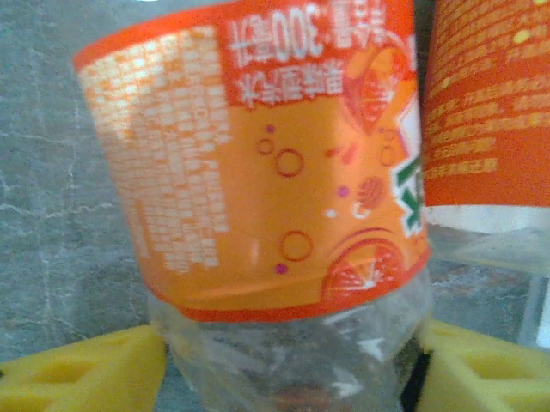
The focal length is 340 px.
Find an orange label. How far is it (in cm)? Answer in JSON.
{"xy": [265, 171], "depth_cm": 4.2}
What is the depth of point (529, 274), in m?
0.11
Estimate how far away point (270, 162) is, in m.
0.04
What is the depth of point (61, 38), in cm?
8.7
